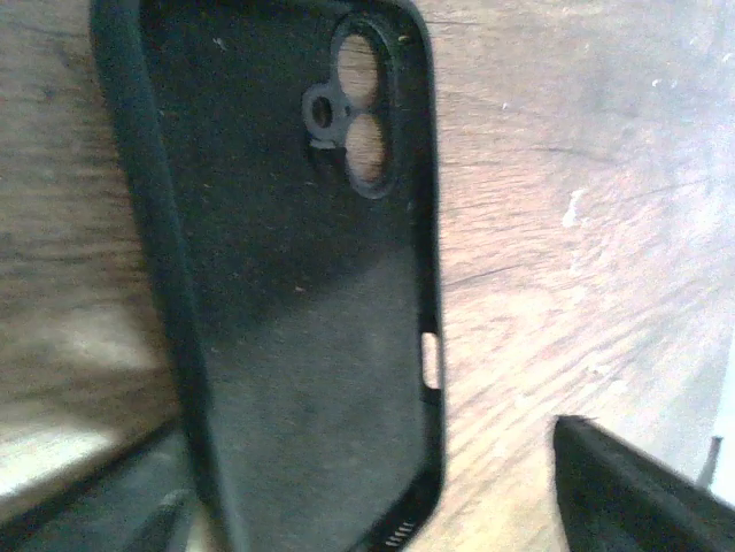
What's the distance to the empty black phone case located at [300, 299] from the camera position? Roughly is fine. Tell me briefly.
Somewhere near 107 mm.
How far is the empty black phone case located at [300, 299] away from the surface at [17, 71]? Roughly is fine. Tell me briefly.
65 mm or so.
Figure out the depth difference between the surface at [526, 507] and the closer surface at [69, 21]
Roughly is fine. Tell me briefly.
The surface at [526, 507] is farther by 156 mm.
Find which of the surface at [17, 71] and the surface at [544, 319] lies farther from the camera. Tell me briefly.
The surface at [544, 319], I'd say.
The surface at [385, 84] or the surface at [177, 255], farther from camera? Tell me briefly.
The surface at [385, 84] is further.
